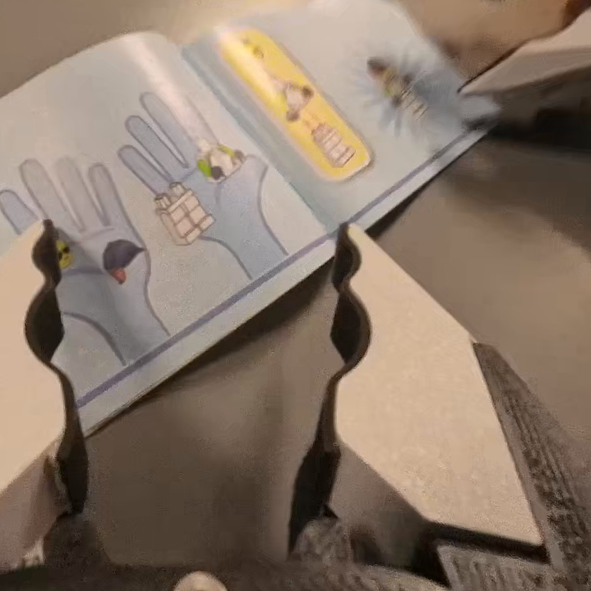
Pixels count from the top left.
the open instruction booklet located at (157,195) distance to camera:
15.8 cm
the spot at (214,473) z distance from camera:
14.5 cm
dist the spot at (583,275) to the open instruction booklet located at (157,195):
19.8 cm
